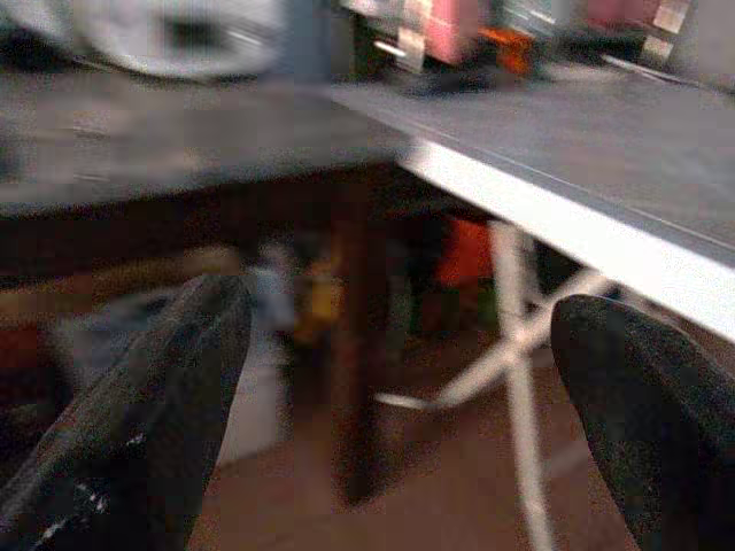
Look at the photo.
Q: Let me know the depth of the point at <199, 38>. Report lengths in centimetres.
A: 74.2 cm.
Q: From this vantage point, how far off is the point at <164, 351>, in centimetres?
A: Approximately 6.9 cm.
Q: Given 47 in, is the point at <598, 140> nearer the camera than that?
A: Yes.
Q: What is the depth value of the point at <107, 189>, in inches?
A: I'd say 15.6 in.
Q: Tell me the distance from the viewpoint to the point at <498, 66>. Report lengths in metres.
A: Its depth is about 0.776 m.
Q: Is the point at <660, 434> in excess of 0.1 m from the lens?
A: No.
